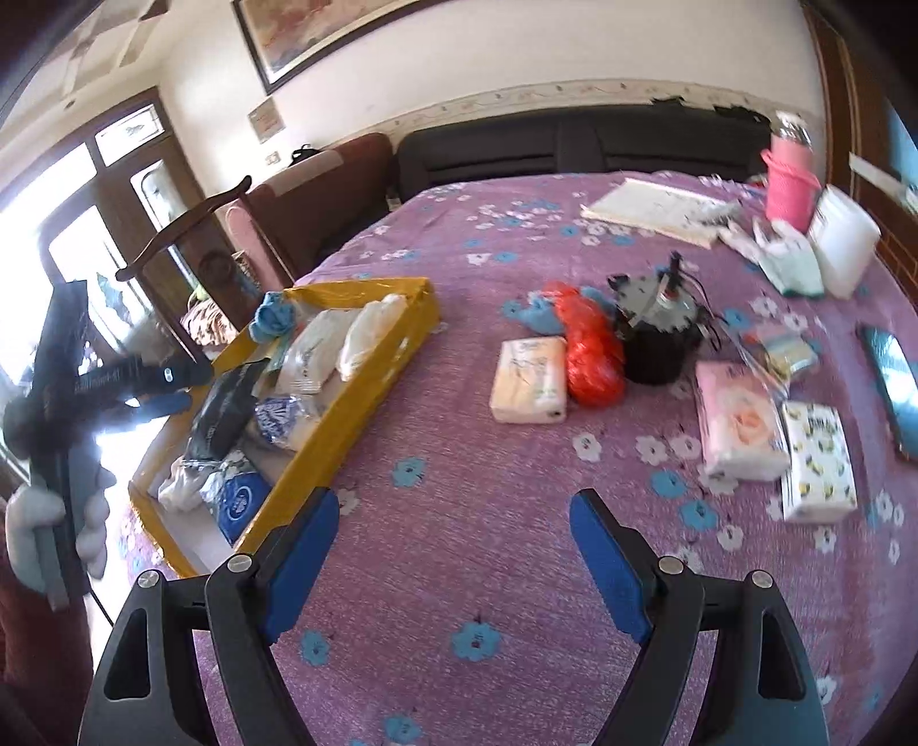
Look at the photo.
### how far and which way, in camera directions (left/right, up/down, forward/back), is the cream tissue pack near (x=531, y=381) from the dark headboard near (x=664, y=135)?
left 30.3 inches, down 39.5 inches and back 26.6 inches

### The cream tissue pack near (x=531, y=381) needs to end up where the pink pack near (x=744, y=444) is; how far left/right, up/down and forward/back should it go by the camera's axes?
right 4.2 inches, down 1.4 inches and back 3.2 inches

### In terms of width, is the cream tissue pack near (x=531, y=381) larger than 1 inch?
yep

